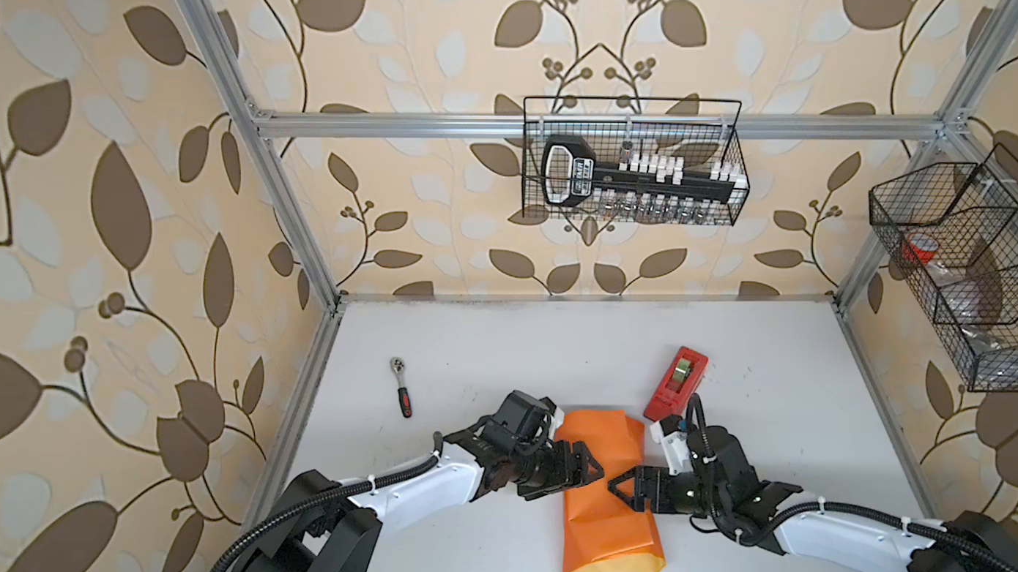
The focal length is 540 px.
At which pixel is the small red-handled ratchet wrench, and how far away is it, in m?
(397, 364), 1.097 m
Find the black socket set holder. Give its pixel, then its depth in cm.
(571, 175), 85.7 cm
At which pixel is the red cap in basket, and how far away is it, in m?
(920, 251), 0.819 m
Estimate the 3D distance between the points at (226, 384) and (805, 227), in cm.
113.3
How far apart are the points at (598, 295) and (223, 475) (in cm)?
81.9
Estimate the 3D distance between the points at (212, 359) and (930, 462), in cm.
126.4
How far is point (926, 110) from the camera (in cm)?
92.2
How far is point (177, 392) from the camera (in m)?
0.781
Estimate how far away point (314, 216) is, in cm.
109.7
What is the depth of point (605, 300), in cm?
124.7
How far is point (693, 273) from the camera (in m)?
1.206
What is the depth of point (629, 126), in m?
0.914
